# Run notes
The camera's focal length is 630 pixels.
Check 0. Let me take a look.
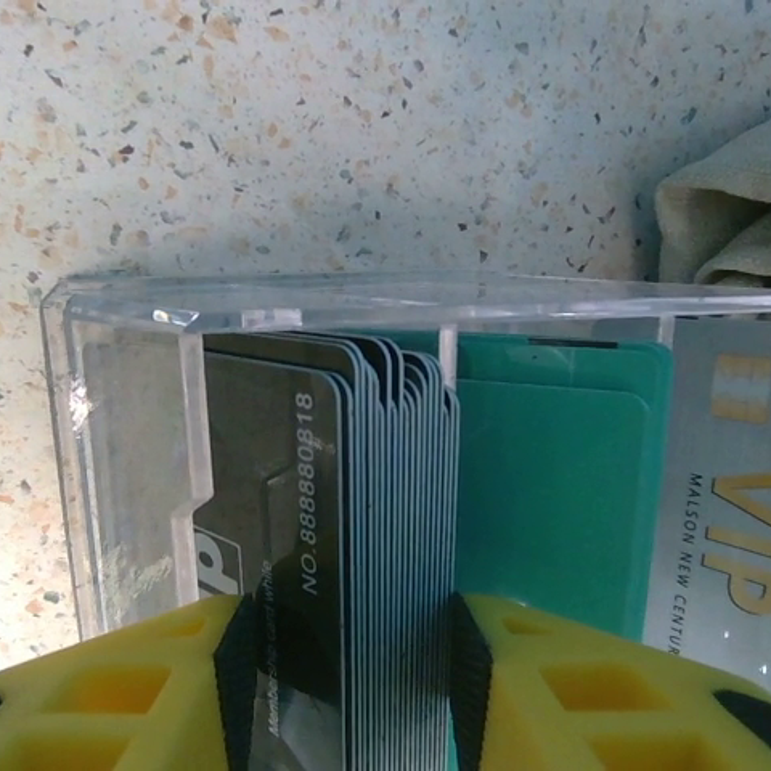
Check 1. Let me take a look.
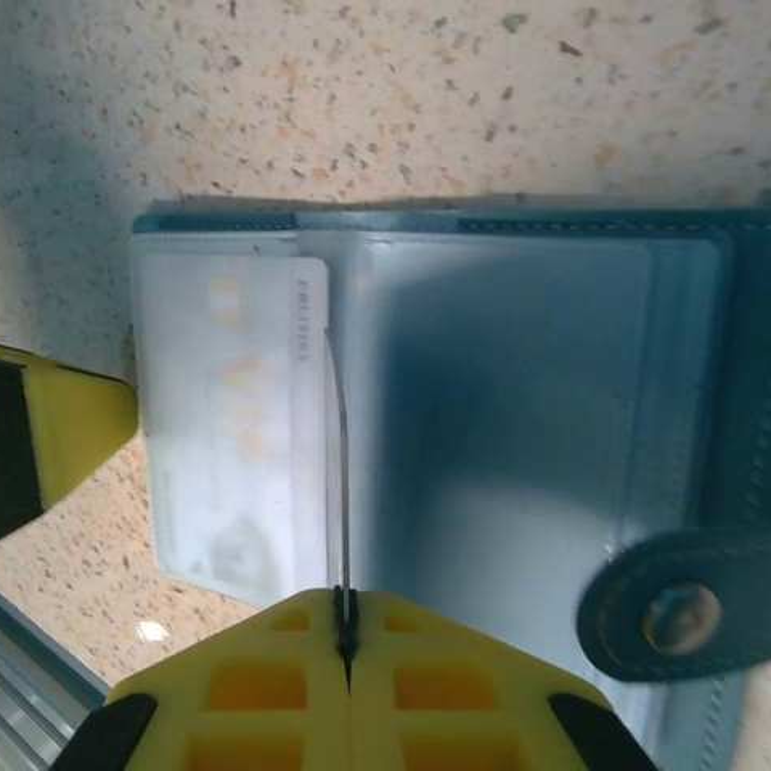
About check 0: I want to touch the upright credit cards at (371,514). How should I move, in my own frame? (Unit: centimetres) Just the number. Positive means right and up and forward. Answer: [0.3, 2.2, -0.2]
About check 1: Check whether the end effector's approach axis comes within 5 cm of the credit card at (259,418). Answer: Yes.
